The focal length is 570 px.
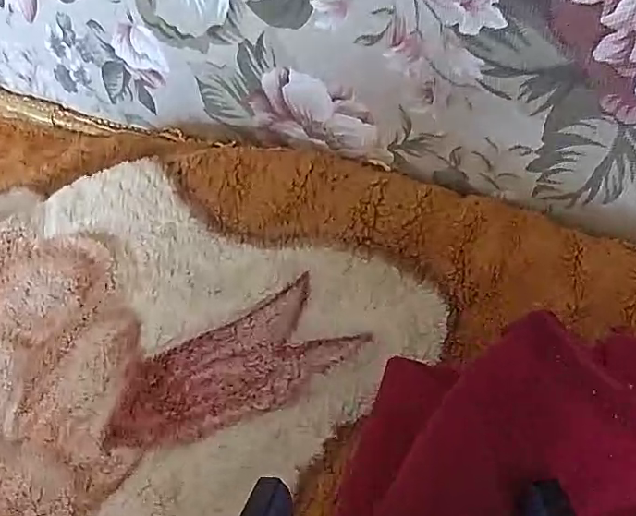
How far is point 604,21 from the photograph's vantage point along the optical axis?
129 mm

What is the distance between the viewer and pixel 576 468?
0.111 m

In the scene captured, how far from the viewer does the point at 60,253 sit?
0.762 ft

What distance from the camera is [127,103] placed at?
28.4 cm

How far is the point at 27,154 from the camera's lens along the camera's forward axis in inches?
12.75

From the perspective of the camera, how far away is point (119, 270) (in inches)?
8.84

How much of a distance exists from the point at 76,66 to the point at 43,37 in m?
0.030

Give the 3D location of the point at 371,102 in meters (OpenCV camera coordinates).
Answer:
(0.018, -0.056, 0.199)

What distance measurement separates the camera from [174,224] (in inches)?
8.75

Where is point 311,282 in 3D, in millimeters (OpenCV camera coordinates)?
(-2, 9, 200)

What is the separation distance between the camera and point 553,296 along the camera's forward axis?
0.168 meters

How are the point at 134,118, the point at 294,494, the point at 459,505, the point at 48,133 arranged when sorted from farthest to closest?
the point at 48,133, the point at 134,118, the point at 294,494, the point at 459,505

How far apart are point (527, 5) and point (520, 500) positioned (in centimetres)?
12.8

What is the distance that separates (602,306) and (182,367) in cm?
14.0

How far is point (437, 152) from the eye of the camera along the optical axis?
0.199 metres

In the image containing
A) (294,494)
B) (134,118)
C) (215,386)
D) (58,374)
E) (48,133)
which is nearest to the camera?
(294,494)

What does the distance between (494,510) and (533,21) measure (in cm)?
12.8

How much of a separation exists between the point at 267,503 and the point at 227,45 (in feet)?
0.579

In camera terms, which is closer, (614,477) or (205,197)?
(614,477)

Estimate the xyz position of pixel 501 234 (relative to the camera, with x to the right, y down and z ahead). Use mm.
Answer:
(61, -9, 184)

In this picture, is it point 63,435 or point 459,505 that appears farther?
point 63,435

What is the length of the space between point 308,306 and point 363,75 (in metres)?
0.082

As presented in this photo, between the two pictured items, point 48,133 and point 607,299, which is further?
point 48,133
